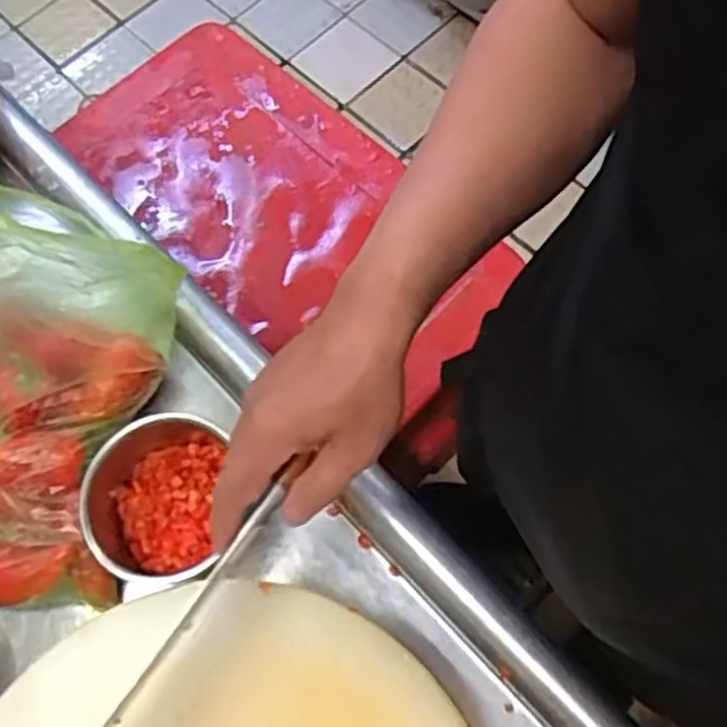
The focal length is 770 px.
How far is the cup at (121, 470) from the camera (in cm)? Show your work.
Edges: (155, 413), (155, 591)
Real size ≈ 13.1 cm
Apparent size = 591 − 413 = 178 px
Depth = focal length × real size ÷ apparent size = 770 × 13.1 ÷ 178 = 56.7 cm
